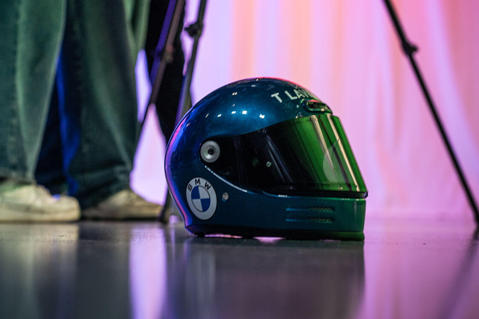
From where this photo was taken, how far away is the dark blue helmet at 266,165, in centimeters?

142.9

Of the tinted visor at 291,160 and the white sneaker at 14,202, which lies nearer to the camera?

tinted visor

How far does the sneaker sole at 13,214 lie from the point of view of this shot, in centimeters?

187.9

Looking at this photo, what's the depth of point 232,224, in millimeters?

1462

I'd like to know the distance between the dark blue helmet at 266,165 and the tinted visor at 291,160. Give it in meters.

0.041

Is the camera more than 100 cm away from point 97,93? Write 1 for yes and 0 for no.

1

